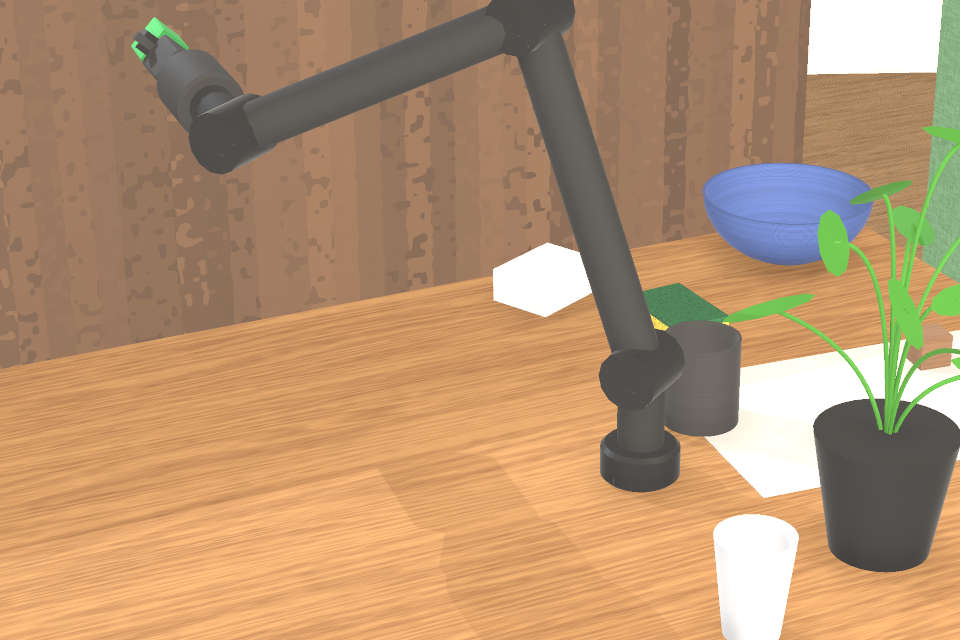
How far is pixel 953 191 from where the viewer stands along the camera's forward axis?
8.652 ft

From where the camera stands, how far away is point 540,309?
2.35 meters

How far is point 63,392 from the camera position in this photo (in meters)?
2.20

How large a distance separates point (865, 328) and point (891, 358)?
1.618 feet

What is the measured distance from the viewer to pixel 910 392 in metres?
2.17

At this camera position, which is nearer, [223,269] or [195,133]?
[195,133]

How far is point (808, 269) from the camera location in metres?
2.46

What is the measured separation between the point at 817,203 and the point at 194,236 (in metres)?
0.73

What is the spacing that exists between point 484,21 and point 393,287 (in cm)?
68.3

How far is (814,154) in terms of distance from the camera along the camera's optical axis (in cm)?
466.8

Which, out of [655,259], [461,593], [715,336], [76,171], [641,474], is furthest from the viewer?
[655,259]

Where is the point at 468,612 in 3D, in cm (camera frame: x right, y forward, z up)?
(-1.0, 181.5, -24.4)

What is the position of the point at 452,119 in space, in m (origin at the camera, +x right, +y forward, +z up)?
(-0.031, 2.475, 0.228)

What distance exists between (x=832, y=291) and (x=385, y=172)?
20.43 inches

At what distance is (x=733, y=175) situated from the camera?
2552 millimetres

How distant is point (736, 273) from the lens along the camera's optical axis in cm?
245.3

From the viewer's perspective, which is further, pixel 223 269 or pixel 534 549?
pixel 223 269
